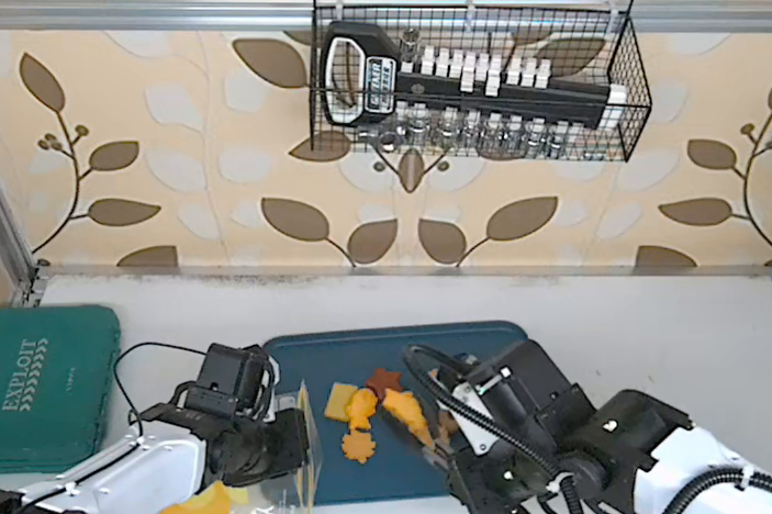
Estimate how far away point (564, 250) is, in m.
1.240
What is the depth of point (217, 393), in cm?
75.1
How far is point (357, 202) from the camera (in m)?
1.169
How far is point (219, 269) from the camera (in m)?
1.264
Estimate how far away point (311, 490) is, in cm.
92.5
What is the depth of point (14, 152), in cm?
111.8
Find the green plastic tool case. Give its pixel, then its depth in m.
(36, 383), 1.036 m
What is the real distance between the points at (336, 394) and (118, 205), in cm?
43.0
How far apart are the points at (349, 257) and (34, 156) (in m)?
0.472
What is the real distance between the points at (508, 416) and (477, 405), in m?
0.028
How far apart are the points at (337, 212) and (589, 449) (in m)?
0.700
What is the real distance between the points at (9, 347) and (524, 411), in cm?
74.2
